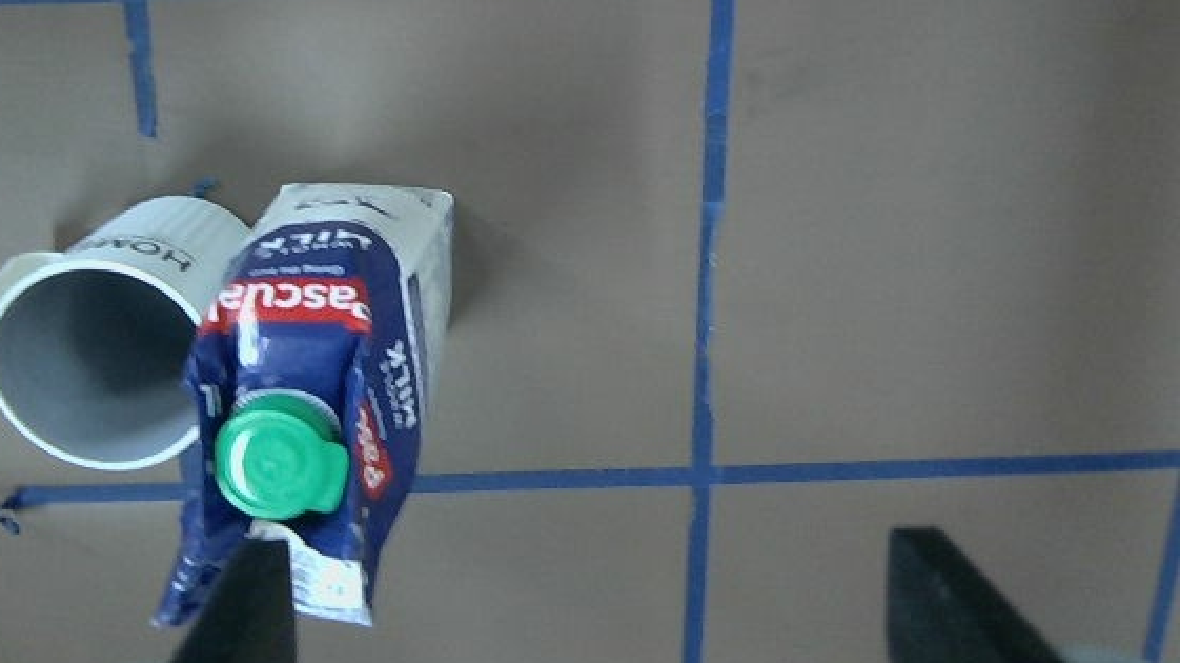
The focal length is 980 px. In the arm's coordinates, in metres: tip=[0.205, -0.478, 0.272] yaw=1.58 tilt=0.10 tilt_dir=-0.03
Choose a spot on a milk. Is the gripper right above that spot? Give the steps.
Milk: at (308, 394)
Where the gripper would land: (541, 199)
Gap right in the picture ≈ -0.067 m
Gap up in the picture ≈ -0.012 m
Picture right, in the arm's axes = (cos(yaw), sin(yaw)) = (cos(1.58), sin(1.58)) = (-0.009, 1.000)
Picture up, in the arm's axes = (-sin(yaw), cos(yaw)) = (-1.000, -0.009)
Move = gap right × picture right + gap up × picture up = -0.067 × (-0.009, 1.000) + (-0.012) × (-1.000, -0.009) = (0.013, -0.067) m
Target = tip + move = (0.205, -0.478) + (0.013, -0.067) = (0.218, -0.545) m
Length of the move = √(0.013² + (-0.067)²) = 0.068 m
Lined up (within 0.02 m)? 0.068 ≥ 0.02, so no
